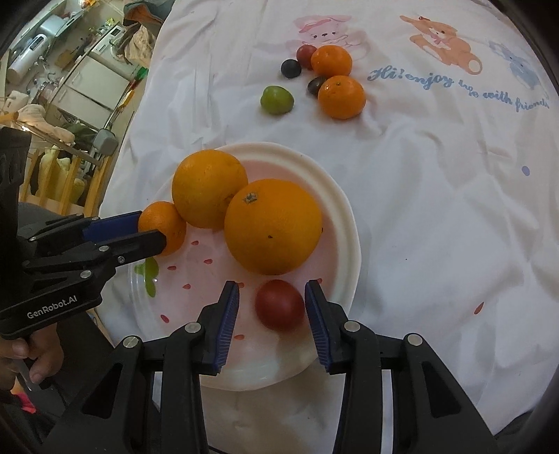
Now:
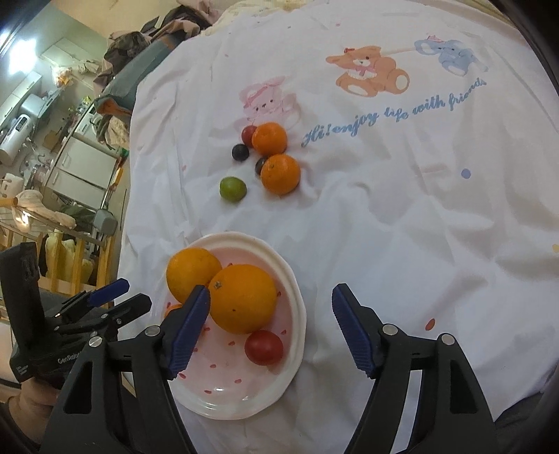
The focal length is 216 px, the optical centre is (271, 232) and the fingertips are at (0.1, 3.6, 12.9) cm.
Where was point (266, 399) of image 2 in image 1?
[272, 374]
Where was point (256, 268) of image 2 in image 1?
[303, 191]
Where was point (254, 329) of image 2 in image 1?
[280, 271]
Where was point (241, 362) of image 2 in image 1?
[247, 313]
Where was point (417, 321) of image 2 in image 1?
[468, 302]
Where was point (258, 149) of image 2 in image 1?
[316, 68]
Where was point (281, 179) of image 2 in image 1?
[343, 101]
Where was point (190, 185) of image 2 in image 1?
[220, 93]
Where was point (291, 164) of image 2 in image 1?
[358, 89]
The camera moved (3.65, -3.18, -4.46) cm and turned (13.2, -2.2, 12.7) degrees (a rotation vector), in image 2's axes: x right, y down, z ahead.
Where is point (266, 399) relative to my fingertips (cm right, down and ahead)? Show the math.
Same point in image 1: (272, 374)
Lens distortion: too large to triangulate
Depth: about 13.9 cm
Right of the camera: about -0.4 cm
Down from the camera: about 13.8 cm
From the fingertips = (right, down, depth) - fingertips = (-0.4, 13.8, 13.9) - (0.1, 3.6, 12.9) = (-0.5, 10.2, 1.0) cm
Between the fingers? no
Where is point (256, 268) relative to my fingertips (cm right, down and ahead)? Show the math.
Same point in image 1: (303, 191)
Lens distortion: small
Corrected for the turn = (303, 191) rotated by (-13.2, 2.2, -12.7) degrees = (307, 234)
Parallax in x = 307 - 256 = 51 px
Pixels from centre = 307 - 271 = 36 px
Depth = (focal length * move right - pixels from centre * move ahead) / parallax = (216 * 3.65 - 36 * (-4.46)) / 51 = (788.4 - (-160.56)) / 51 = 948.96 / 51 = 18.6 cm
Right of the camera = (x - centre x) * depth / focal length = (256 - 271) * 18.6 / 216 = -1.3 cm
Down from the camera = (y - centre y) * depth / focal length = (268 - 232) * 18.6 / 216 = 3.1 cm
From the fingertips = (right, down, depth) - fingertips = (-1.3, 3.1, 18.6) - (0.1, 3.6, 12.9) = (-1.4, -0.5, 5.7) cm
Between the fingers? no
